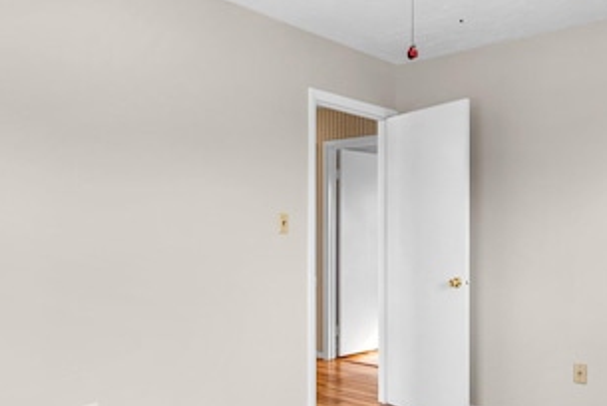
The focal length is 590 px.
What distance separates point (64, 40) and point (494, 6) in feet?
7.01

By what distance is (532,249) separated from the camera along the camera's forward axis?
3.58 m

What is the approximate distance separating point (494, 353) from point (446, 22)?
2087 mm

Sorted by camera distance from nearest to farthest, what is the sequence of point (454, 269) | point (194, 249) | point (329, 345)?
point (194, 249), point (454, 269), point (329, 345)

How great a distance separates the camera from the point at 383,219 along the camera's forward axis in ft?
13.9

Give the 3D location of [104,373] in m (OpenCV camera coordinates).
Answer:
(-0.87, 0.76, 2.70)

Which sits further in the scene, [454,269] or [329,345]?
[329,345]

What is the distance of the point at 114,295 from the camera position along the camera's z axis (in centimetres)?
276

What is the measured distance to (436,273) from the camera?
3.77 metres

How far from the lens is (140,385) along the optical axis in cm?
281

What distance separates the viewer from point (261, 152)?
340 cm

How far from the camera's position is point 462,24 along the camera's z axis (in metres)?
3.48

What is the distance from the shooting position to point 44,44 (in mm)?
2616

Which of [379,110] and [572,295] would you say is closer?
[572,295]

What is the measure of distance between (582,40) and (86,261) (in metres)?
2.94

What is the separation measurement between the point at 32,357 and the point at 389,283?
7.86ft

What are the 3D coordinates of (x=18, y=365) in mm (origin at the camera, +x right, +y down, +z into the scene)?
(-1121, 653, 2470)

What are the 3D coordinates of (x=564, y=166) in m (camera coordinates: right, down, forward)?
(1.58, -0.22, 3.45)

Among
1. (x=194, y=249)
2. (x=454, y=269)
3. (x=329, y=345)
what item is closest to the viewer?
(x=194, y=249)

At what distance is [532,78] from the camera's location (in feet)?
11.9

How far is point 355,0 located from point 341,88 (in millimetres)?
781

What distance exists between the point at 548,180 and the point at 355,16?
1.51 meters
